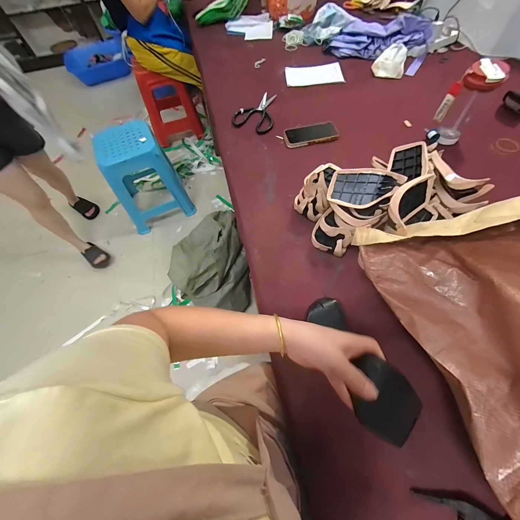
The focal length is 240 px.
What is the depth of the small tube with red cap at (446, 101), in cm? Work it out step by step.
Opposite edges: (461, 80), (435, 121)
Actual span ≈ 13.3 cm
Span in the image = sqrt((461 - 435)^2 + (121 - 80)^2) = 49 px
Depth = focal length * actual span / span in the image = 240 * 13.3 / 49 = 65.1 cm
